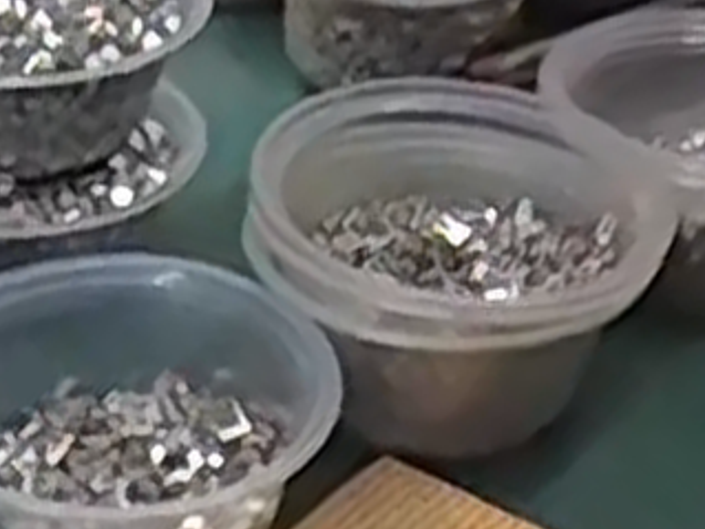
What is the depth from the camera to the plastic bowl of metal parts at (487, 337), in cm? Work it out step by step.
Opposite edges: (240, 238), (674, 238)
Real size across the view: about 12.9 cm
Apparent size = 674 - 240 = 434 px
Focal length: about 1750 px
Distance = focal length * real size / apparent size = 1750 * 12.9 / 434 = 52.0 cm
